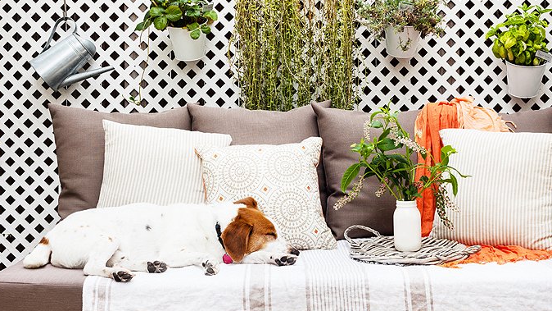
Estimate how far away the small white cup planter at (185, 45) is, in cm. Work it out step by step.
Edge pixels: (169, 40), (207, 40)
Physical size ~ 18.2 cm
Size in the image = 207 - 169 = 38 px
Focal length ~ 670 px
Depth = focal length * physical size / size in the image = 670 * 18.2 / 38 = 320.9 cm
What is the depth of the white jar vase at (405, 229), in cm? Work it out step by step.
Edge pixels: (406, 200), (407, 251)
Physical size ~ 18.9 cm
Size in the image = sqrt((407 - 406)**2 + (251 - 200)**2) = 51 px
Depth = focal length * physical size / size in the image = 670 * 18.9 / 51 = 248.3 cm
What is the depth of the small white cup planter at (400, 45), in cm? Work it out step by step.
Edge pixels: (384, 43), (420, 43)
Physical size ~ 17.3 cm
Size in the image = 420 - 384 = 36 px
Depth = focal length * physical size / size in the image = 670 * 17.3 / 36 = 322.0 cm
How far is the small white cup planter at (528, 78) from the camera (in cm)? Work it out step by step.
Edge pixels: (505, 69), (547, 69)
Physical size ~ 20.6 cm
Size in the image = 547 - 505 = 42 px
Depth = focal length * physical size / size in the image = 670 * 20.6 / 42 = 328.6 cm
